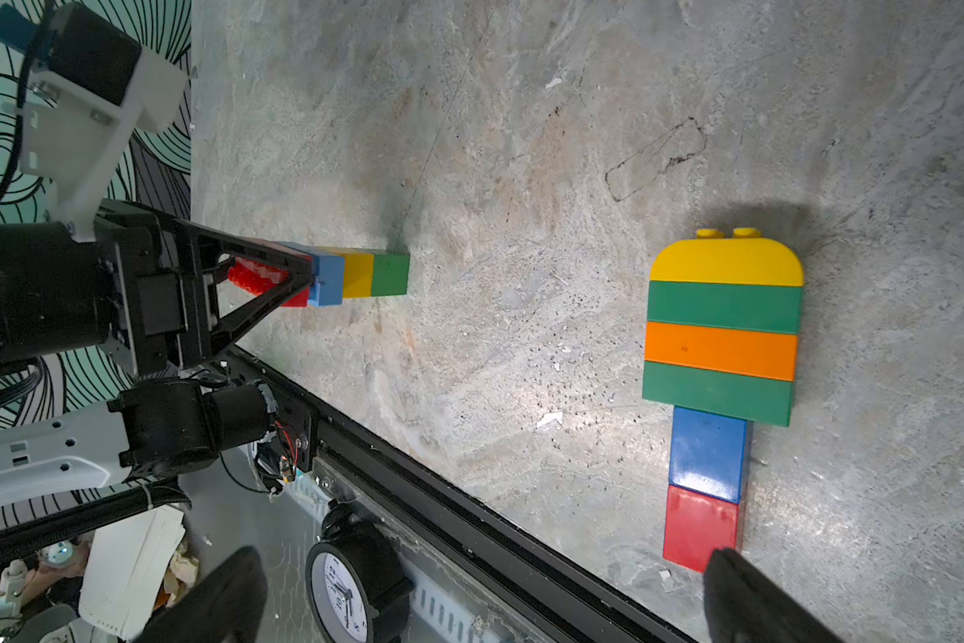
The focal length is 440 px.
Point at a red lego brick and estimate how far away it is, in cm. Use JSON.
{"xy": [700, 524], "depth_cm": 21.8}
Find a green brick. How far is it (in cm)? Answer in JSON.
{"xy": [705, 390], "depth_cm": 21.2}
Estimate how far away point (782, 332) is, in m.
0.192
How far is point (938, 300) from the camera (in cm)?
18.3
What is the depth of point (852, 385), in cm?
20.2
